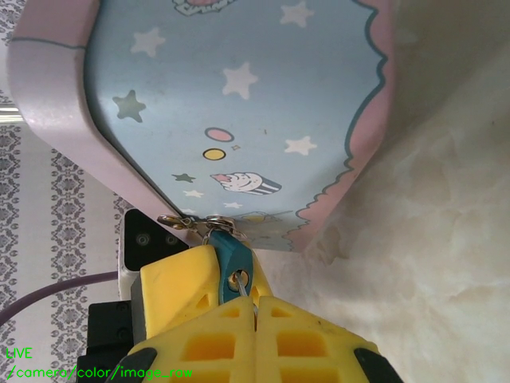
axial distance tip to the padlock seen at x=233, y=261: 1 inch
